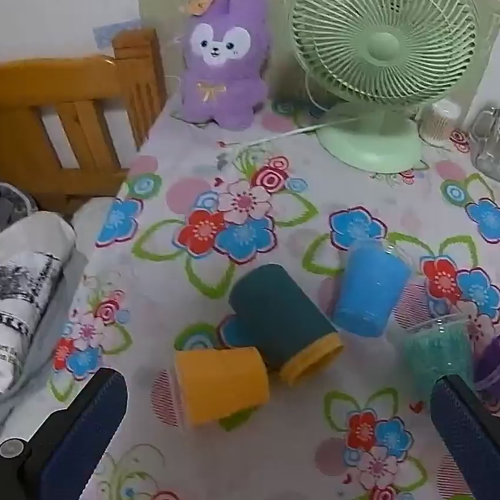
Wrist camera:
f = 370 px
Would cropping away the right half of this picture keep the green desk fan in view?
No
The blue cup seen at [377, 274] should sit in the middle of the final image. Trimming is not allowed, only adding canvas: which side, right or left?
Right
